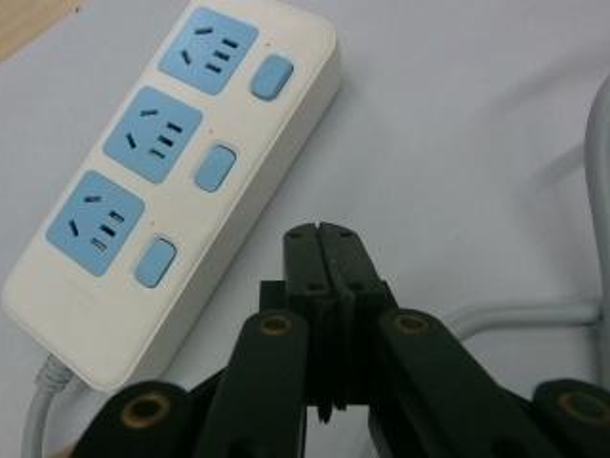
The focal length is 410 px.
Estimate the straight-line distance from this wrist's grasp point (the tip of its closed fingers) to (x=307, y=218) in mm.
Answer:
64

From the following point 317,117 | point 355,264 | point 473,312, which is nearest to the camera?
point 355,264

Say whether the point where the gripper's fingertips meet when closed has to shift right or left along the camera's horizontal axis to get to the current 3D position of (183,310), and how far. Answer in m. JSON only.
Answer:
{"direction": "left", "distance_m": 0.051}

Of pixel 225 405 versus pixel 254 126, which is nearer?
pixel 225 405

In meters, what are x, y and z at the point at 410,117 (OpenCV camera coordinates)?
(0.045, -0.048, 0.179)

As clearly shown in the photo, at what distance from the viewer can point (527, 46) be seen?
17.8 centimetres

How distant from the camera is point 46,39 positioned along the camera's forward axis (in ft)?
0.74

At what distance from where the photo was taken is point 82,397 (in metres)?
0.17

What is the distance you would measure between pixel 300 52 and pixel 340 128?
38 mm

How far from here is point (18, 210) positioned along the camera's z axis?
7.92 inches

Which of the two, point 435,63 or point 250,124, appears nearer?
point 250,124

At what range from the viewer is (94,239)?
0.16 metres

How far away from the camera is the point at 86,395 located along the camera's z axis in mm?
174

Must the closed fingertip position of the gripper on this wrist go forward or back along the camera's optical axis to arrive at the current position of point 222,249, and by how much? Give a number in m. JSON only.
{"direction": "forward", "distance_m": 0.046}

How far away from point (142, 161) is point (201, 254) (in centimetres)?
4.7

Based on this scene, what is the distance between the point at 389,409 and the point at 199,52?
0.507 feet

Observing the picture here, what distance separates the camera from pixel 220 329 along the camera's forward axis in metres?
0.17

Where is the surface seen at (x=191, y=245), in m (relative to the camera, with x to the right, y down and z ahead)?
(-0.042, 0.006, 0.150)

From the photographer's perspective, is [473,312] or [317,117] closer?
[473,312]

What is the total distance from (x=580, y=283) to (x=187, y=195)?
14.8cm

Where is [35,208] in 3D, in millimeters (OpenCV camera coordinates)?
(-136, -10, 200)

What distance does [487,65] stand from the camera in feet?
0.59

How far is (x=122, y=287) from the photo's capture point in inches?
5.93

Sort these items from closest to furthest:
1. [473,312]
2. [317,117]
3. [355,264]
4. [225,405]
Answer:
1. [225,405]
2. [355,264]
3. [473,312]
4. [317,117]

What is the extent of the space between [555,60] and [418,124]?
0.06 m

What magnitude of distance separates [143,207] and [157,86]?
0.05 meters

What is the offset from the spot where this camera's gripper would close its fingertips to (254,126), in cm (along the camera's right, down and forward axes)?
(-2.4, -4.5, 4.4)
